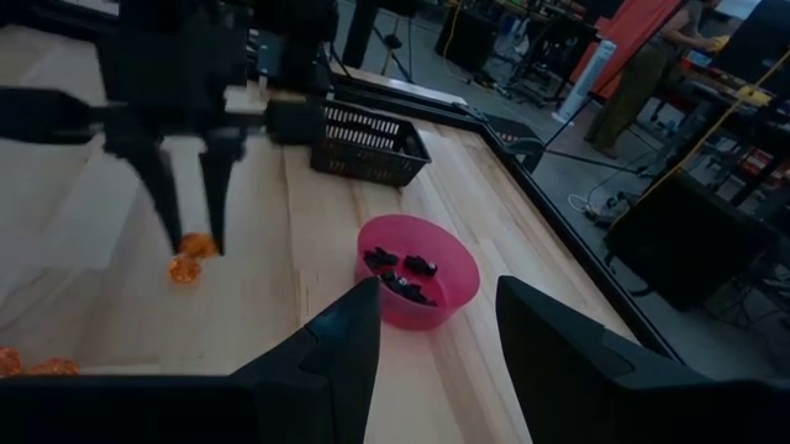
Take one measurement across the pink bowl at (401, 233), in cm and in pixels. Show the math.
Real size ≈ 11.8 cm
Edge pixels: (372, 220), (451, 315)
Size in the image = √((451 − 372)² + (315 − 220)²) = 124 px
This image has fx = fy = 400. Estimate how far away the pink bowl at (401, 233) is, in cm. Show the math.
Depth = focal length × real size / size in the image = 400 × 11.8 / 124 = 38.1 cm
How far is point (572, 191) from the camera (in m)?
2.925
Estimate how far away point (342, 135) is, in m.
0.571
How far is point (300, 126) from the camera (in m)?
0.277
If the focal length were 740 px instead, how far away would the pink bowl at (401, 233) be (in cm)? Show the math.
Depth = focal length × real size / size in the image = 740 × 11.8 / 124 = 70.4 cm
